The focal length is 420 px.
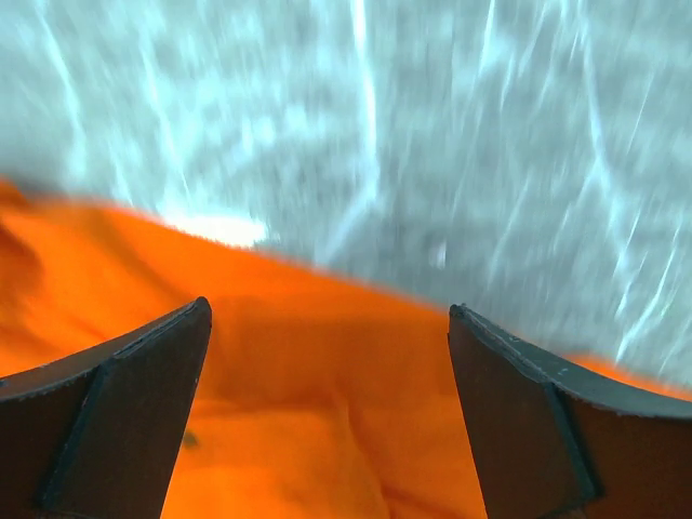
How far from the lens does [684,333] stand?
0.209m

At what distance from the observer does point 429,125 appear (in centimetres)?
19.0

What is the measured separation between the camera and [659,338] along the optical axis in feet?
0.679

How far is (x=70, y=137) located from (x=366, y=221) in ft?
0.416

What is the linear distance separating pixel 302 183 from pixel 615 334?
0.548 ft

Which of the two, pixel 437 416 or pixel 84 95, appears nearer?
pixel 84 95

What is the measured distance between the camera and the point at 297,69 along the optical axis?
18.2cm

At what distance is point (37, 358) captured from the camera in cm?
16.4

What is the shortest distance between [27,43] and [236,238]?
11.3 cm

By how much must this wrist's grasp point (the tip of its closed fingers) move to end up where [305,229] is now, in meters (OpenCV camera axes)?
(-0.011, -0.032, 0.035)

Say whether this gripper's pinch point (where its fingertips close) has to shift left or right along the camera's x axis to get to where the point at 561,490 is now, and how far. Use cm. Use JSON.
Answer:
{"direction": "right", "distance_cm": 4.3}

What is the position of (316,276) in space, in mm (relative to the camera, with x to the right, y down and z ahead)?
(-12, 6, 184)

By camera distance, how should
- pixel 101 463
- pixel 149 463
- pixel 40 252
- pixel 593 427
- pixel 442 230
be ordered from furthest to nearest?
pixel 442 230 > pixel 40 252 > pixel 149 463 > pixel 101 463 > pixel 593 427

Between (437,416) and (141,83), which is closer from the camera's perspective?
(141,83)

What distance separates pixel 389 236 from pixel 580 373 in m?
0.111

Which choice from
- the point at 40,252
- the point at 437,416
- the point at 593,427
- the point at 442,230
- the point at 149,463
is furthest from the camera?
the point at 437,416

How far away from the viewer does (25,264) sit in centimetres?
15.8

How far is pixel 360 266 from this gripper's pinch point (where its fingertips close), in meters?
0.043

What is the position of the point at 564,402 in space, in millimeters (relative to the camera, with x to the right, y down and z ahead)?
(37, 24, 71)

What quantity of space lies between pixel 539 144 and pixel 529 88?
0.026 m

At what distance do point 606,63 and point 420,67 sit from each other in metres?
0.093

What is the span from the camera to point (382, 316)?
193 millimetres

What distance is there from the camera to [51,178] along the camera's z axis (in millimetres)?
170

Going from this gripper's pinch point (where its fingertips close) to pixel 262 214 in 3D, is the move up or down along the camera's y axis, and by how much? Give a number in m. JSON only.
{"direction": "up", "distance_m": 0.038}

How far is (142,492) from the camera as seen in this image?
10.2 cm

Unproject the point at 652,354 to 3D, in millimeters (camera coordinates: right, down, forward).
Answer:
(152, 45, 207)
